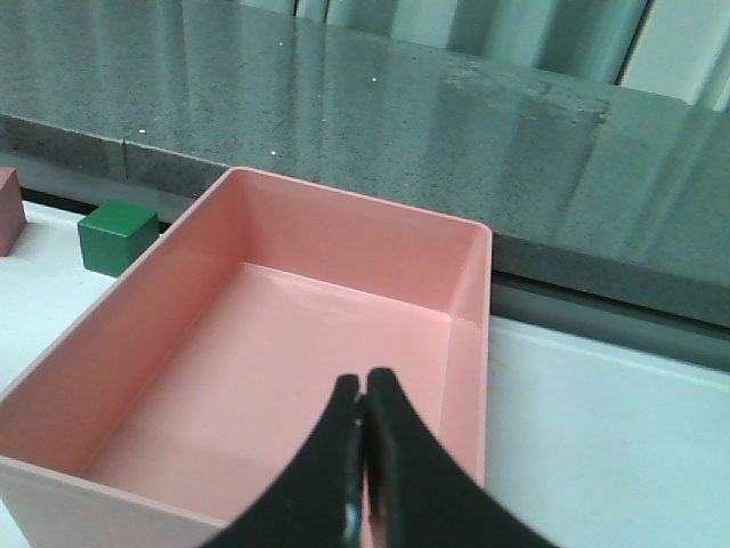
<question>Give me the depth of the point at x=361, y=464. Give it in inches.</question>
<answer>Roughly 3.3 inches from the viewpoint.</answer>
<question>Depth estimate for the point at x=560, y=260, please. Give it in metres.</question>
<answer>Its depth is about 0.509 metres.</answer>
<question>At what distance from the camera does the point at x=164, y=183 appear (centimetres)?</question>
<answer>54.3 centimetres, roughly.</answer>
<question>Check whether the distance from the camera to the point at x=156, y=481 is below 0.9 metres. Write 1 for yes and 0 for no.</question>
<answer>1</answer>
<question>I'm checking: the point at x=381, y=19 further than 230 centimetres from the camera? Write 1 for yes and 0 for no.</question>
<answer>0</answer>
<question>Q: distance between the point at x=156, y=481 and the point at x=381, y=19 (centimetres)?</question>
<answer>Estimated: 93.8 centimetres.</answer>
